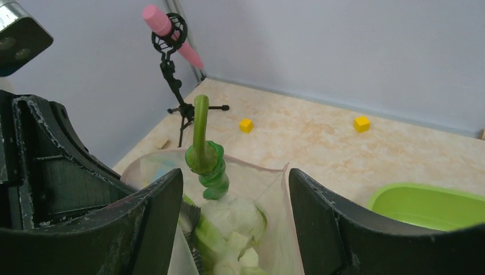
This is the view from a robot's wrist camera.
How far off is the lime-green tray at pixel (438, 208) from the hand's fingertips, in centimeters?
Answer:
40.0
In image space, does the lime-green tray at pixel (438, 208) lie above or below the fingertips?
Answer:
below
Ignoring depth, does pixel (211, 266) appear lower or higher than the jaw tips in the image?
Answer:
lower
